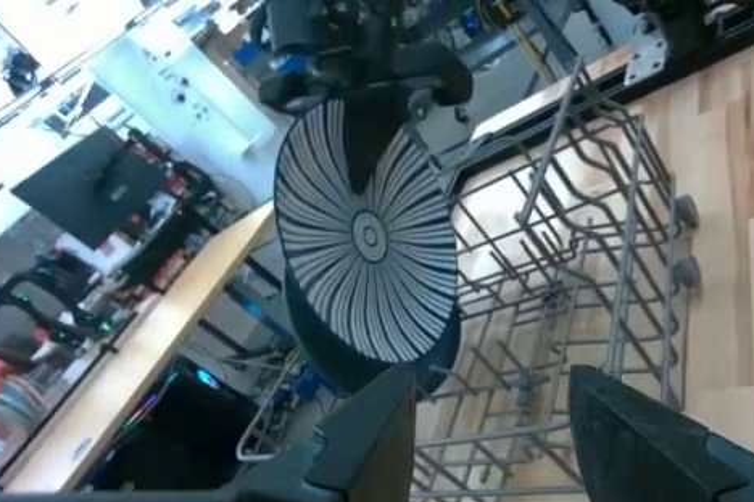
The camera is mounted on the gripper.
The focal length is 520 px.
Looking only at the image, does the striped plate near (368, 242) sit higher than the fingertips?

Yes.

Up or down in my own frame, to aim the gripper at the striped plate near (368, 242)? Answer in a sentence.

To aim directly at the striped plate near (368, 242), the end effector must shift, in its own frame, down.

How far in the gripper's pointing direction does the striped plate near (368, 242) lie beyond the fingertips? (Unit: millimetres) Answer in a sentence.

The gripper's remaining advance to be level with the striped plate near (368, 242) is 311 mm.

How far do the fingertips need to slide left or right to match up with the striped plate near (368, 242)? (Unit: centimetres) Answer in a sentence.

The lateral shift required before the jaws line up with the striped plate near (368, 242) is 7.4 cm to the left.

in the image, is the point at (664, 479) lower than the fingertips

Yes.

